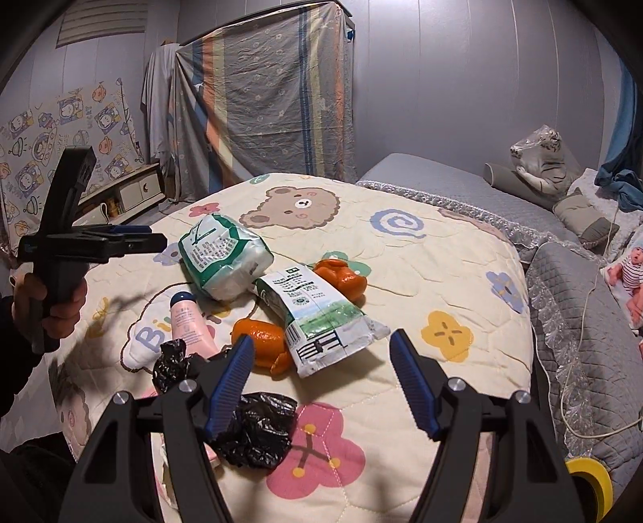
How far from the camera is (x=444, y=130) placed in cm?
148.6

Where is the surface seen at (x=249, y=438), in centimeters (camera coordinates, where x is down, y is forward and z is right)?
(12.0, 14.6, -5.3)

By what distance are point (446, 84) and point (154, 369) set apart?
6.999 feet

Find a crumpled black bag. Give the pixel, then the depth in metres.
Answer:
(257, 431), 0.152 metres

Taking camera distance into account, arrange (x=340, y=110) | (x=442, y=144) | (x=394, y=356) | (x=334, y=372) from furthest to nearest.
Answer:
(x=442, y=144) → (x=340, y=110) → (x=334, y=372) → (x=394, y=356)

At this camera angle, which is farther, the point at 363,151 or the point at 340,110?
the point at 363,151

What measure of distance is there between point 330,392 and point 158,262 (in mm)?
344

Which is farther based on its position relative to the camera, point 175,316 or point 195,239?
point 195,239

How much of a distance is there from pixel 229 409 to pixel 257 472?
10.9 cm

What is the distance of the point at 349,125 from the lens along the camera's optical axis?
56.46 inches

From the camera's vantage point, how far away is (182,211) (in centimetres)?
50.5

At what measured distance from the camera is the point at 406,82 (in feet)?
4.489

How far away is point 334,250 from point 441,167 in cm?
158.6

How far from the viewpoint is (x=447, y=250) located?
0.367m

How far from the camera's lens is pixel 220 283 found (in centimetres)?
26.0

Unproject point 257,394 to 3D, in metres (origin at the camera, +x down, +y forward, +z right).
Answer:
(0.093, 0.171, -0.049)

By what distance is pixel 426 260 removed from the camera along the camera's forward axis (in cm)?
34.8

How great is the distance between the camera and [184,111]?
5.080ft

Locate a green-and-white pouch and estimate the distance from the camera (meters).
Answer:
[318, 318], 0.205 meters
